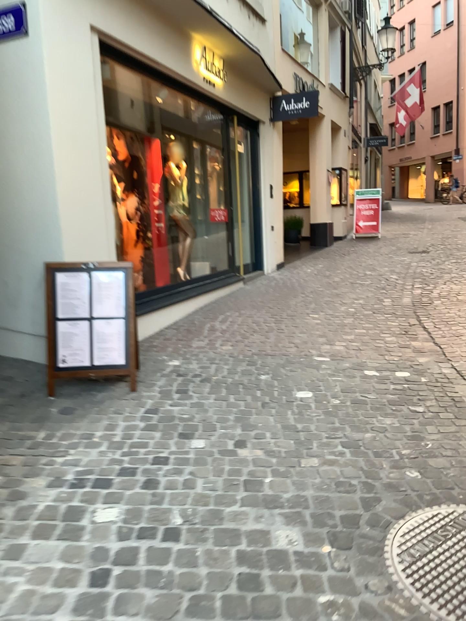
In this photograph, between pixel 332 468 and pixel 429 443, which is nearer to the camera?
pixel 332 468

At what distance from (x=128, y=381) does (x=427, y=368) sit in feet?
6.87

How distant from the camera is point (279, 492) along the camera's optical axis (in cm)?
221

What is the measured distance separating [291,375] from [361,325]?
151 centimetres

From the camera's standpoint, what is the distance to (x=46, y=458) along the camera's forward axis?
2.47 m

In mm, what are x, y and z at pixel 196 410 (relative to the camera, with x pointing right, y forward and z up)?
(-209, 3064, -629)

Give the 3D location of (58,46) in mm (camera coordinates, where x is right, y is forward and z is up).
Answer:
(-1200, 3580, 1780)

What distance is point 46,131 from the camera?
352cm

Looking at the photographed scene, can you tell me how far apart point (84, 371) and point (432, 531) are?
2213mm

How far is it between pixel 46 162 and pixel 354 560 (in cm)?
306

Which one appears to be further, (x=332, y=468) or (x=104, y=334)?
(x=104, y=334)

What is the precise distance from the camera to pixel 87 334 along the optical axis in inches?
132

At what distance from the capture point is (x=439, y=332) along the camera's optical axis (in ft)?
15.0

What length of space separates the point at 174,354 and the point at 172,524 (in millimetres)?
2191

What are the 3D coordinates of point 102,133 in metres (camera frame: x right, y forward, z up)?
(-1.00, 3.98, 1.31)

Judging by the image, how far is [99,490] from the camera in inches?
87.0

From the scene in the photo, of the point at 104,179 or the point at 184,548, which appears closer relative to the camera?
the point at 184,548

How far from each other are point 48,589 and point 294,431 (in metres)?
1.45

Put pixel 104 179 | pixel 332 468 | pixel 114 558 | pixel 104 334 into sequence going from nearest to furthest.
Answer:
1. pixel 114 558
2. pixel 332 468
3. pixel 104 334
4. pixel 104 179

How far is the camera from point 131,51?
4.45 meters

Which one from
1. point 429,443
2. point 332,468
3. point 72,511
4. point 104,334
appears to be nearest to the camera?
point 72,511

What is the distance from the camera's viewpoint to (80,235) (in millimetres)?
3875

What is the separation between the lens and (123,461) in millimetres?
2451
